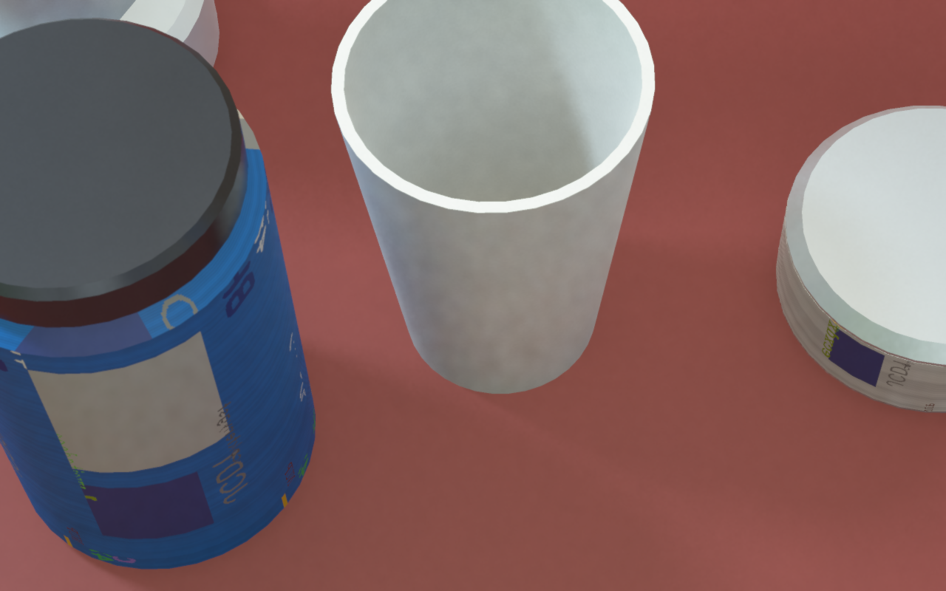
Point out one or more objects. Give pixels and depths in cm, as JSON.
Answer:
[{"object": "jar", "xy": [142, 300], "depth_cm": 42.5}]

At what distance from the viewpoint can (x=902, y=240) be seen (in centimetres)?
54.0

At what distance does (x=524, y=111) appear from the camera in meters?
0.540

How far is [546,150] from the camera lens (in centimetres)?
54.9

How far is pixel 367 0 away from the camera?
0.635m

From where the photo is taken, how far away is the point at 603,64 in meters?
0.507

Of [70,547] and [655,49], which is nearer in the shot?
[70,547]

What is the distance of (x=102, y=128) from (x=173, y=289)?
40 millimetres

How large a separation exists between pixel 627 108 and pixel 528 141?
5.5 centimetres

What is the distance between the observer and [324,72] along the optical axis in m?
0.620

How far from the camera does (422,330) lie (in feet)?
1.774

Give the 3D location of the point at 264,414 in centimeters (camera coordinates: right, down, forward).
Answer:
(-5.2, 2.9, 49.3)

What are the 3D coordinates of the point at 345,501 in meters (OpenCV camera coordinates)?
(-0.035, 0.056, 0.544)

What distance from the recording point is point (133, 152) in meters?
0.434

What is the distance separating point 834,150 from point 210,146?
20.0 cm

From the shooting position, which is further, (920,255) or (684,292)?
(684,292)

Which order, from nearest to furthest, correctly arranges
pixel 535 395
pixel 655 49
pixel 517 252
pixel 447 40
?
pixel 517 252, pixel 447 40, pixel 535 395, pixel 655 49

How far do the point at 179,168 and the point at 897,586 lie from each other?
225 millimetres
